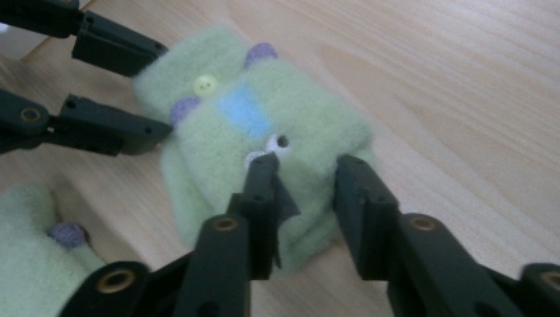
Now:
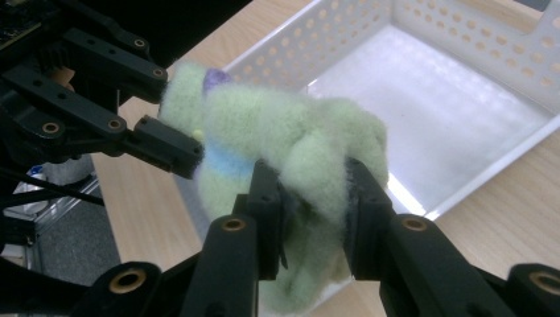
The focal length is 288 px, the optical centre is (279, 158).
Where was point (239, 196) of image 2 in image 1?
on the gripper
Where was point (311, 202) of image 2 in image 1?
moved
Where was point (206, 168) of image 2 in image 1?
moved
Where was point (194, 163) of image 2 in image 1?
moved
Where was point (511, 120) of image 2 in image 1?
out of view
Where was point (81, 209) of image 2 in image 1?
out of view
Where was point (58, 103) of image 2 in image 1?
moved
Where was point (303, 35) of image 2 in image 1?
out of view
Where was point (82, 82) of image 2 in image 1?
out of view
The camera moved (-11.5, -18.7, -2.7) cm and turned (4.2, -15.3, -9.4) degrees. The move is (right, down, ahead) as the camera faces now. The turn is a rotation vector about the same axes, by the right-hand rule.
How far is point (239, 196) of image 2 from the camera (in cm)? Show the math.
In image 1: it moves with the camera, so can't triangulate
Estimated depth ≈ 8.5 cm
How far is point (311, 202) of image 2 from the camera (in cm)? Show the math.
In image 1: it moved, so can't triangulate
Estimated depth ≈ 8.0 cm
